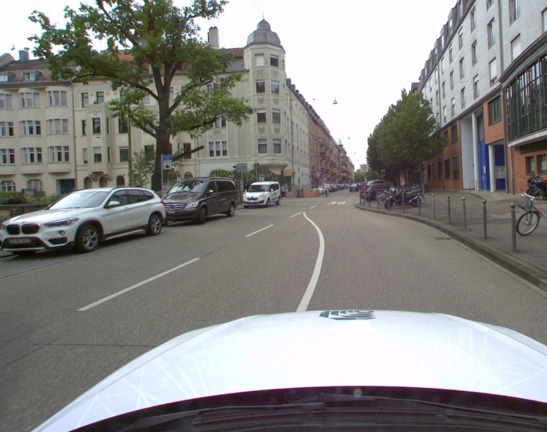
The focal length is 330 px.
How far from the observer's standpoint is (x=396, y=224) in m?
11.9

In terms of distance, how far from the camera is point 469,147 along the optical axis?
28555mm

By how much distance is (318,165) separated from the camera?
73407mm

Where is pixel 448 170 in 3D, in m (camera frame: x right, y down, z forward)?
(20.10, -4.96, 34.70)

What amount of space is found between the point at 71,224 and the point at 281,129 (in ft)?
112

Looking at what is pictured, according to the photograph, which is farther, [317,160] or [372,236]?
[317,160]

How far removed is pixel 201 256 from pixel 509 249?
6.63 m

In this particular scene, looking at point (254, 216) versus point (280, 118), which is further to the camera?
point (280, 118)

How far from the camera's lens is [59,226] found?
8.91 metres

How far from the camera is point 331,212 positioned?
18794mm

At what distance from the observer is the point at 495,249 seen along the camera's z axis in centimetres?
609

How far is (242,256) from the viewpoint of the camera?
7.90m

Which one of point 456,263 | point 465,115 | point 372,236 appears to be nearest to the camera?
point 456,263

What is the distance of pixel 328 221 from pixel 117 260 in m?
7.99

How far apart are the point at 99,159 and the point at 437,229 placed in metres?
51.4

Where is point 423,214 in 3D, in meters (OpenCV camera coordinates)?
(6.45, -0.02, 13.33)

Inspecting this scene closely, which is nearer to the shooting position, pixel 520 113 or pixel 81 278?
pixel 81 278

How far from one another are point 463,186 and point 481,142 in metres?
4.52

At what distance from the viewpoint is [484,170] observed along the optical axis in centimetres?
2477

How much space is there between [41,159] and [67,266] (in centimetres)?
4943

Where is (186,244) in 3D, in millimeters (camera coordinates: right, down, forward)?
(-2245, 739, 10038)

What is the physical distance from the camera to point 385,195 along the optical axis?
19358mm

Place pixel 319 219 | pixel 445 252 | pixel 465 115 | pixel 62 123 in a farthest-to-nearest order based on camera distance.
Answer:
pixel 62 123
pixel 465 115
pixel 319 219
pixel 445 252
